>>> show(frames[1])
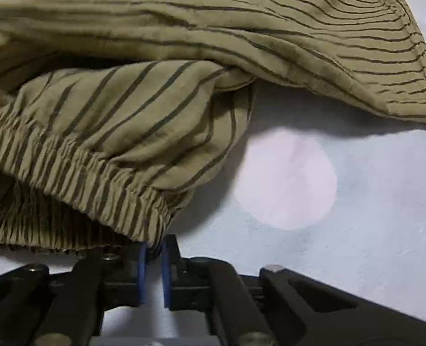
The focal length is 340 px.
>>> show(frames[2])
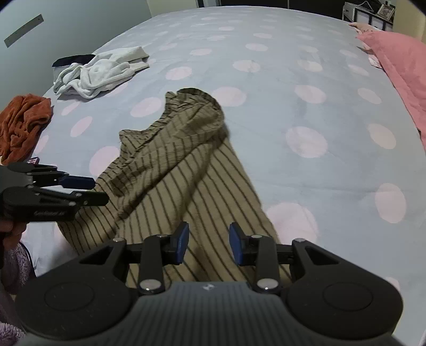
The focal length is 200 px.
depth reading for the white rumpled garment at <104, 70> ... 470 millimeters
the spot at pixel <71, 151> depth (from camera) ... 372 millimeters
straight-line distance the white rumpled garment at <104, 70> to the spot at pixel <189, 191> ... 510 millimeters
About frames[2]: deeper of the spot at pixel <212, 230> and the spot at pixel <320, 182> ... the spot at pixel <320, 182>
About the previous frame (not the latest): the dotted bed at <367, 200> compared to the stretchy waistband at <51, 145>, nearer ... the stretchy waistband
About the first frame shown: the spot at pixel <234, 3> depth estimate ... 166 millimeters
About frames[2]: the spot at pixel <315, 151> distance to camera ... 279 millimeters
